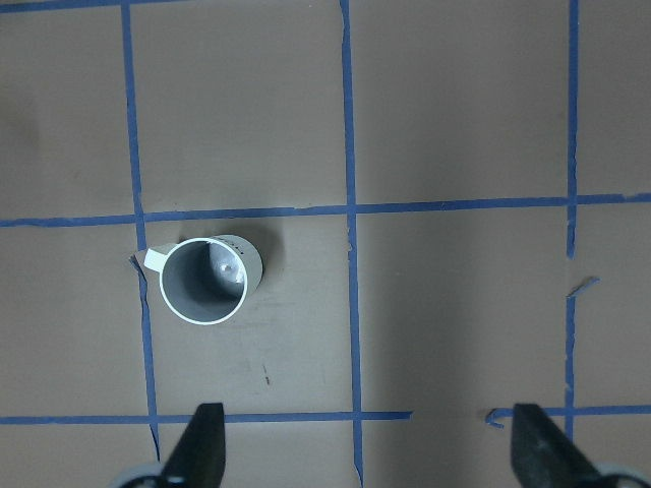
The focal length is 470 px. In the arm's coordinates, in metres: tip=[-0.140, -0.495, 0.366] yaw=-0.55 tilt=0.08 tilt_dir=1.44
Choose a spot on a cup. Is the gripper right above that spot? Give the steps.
Cup: at (209, 275)
Going straight down, the gripper lands at: (353, 283)
Offset right in the image ≈ -0.165 m
Offset up in the image ≈ 0.014 m
Image right, in the arm's axes = (cos(yaw), sin(yaw)) = (cos(-0.55), sin(-0.55)) = (0.853, -0.523)
Image up, in the arm's axes = (-sin(yaw), cos(yaw)) = (0.523, 0.853)
Move = offset right × image right + offset up × image up = -0.165 × (0.853, -0.523) + 0.014 × (0.523, 0.853) = (-0.133, 0.098) m
Goal = tip + move = (-0.140, -0.495) + (-0.133, 0.098) = (-0.273, -0.397) m
Distance to move = √((-0.133)² + 0.098²) = 0.165 m
Lined up (within 0.02 m)? 0.165 ≥ 0.02, so no
